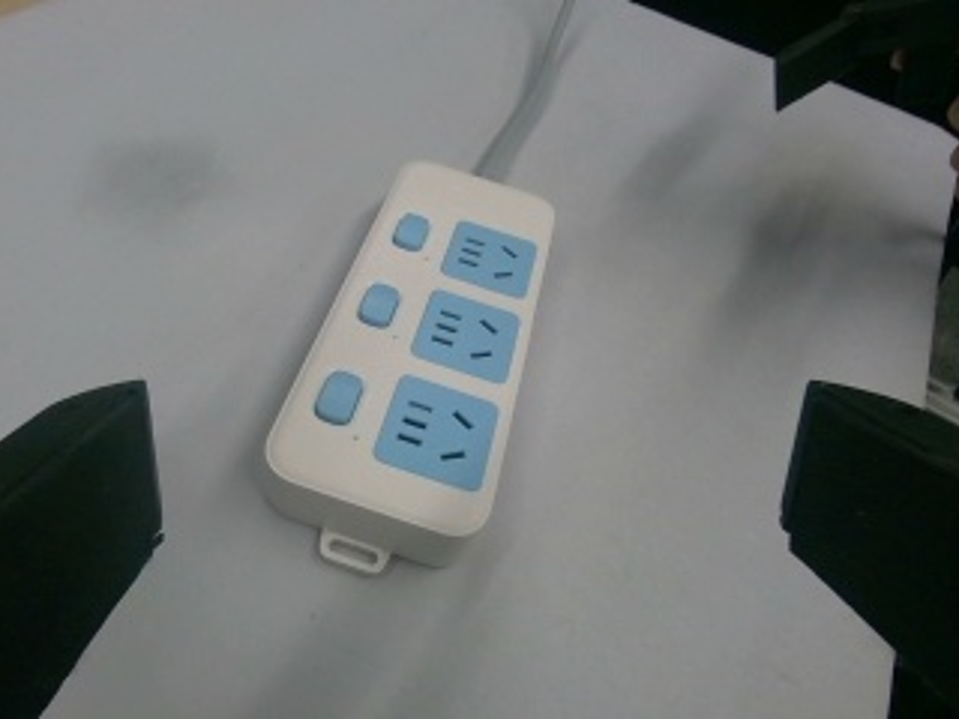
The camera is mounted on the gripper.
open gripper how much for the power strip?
I'd put it at 71 mm.
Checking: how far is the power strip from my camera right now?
It's roughly 221 mm from the lens.
